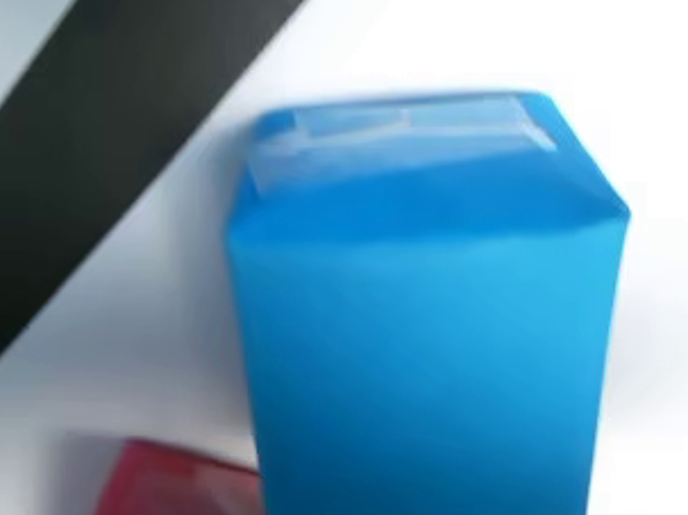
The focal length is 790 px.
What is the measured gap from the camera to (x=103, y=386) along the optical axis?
0.568 feet

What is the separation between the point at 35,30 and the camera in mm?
141

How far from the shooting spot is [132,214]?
0.515ft

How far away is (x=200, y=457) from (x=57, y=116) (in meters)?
0.085

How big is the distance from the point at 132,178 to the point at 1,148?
1.03 inches

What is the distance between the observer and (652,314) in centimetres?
17.3

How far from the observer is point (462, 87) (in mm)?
151

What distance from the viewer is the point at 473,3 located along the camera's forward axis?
14.5 cm

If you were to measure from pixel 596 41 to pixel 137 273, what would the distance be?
9.8 centimetres

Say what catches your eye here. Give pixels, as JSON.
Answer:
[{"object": "box", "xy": [421, 355]}]

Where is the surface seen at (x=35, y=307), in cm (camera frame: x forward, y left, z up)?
(16.4, 6.7, -1.1)

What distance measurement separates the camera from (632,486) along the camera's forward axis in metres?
0.192

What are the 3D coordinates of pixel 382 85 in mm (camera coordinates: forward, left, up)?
(150, -7, 32)

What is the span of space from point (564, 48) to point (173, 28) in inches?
2.77

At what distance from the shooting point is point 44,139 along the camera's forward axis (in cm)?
15.0
